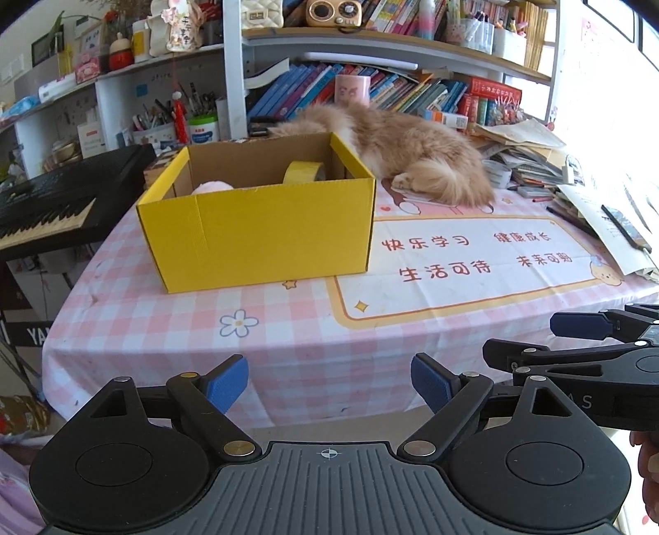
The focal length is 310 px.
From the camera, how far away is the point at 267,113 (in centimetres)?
71.9

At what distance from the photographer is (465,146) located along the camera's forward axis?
56.3cm

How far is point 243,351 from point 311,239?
0.131 metres

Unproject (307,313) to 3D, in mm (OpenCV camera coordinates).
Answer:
(-24, 30, 311)

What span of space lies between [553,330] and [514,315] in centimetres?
13.4

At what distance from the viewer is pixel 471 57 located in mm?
656

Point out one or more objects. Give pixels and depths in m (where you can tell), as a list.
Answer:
- yellow cardboard box [259,230]: 0.295 m
- black keyboard [45,202]
- yellow tape roll [302,172]: 0.404 m
- pink checked tablecloth [288,329]: 0.294 m
- fluffy orange cat [395,152]: 0.557 m

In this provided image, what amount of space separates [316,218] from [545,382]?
0.254m

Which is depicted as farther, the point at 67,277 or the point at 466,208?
the point at 67,277

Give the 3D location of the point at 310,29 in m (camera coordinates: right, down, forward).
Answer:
(-0.049, -0.592, 0.532)

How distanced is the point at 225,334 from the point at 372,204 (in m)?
0.195

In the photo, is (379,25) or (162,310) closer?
(162,310)

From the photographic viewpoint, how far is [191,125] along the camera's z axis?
0.698 meters

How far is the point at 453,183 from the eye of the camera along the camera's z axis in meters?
0.513

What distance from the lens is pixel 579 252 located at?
42.6 cm

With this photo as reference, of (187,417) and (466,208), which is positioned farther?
(466,208)

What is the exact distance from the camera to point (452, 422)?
67 millimetres

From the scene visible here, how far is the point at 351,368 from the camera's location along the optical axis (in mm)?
311
